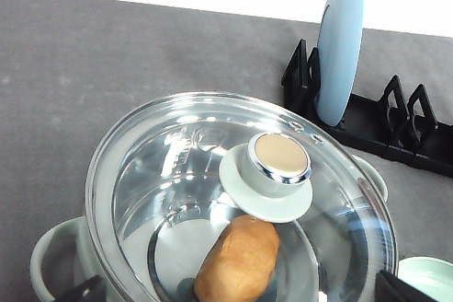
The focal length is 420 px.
> Determine if the end effector, advanced 100 millimeters along its pointing direction, would still be short of the potato near (237, 264).
a) Yes
b) No
a
> how far left or right do the fingers have to go to be in line with the potato near (237, 264)
Left 5 millimeters
